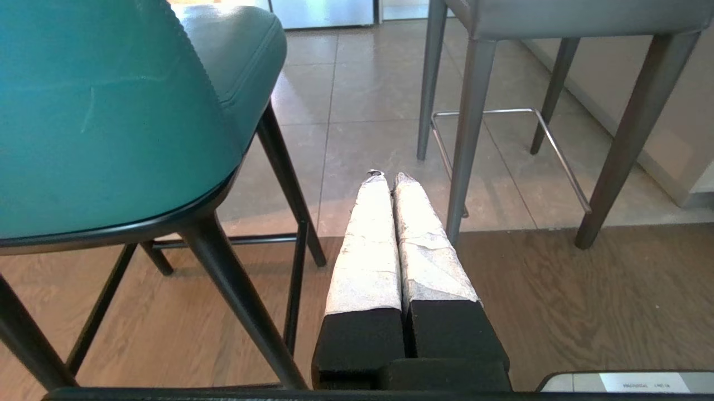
Prompt: What distance separates the spot at pixel 463,241 from the camera? Give it in mm. Return JSON.
Response: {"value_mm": 969}

Prompt: Give me the depth of the spot at pixel 636,300. Give it in mm. Return JSON.
Response: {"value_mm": 817}

Prompt: Which lies at the greater depth: the spot at pixel 558,109 or the spot at pixel 289,324? Return JSON.
Response: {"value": "spot at pixel 558,109"}

Prompt: Give me the depth of the spot at pixel 298,221. Give it in mm. Return JSON.
Response: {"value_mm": 770}

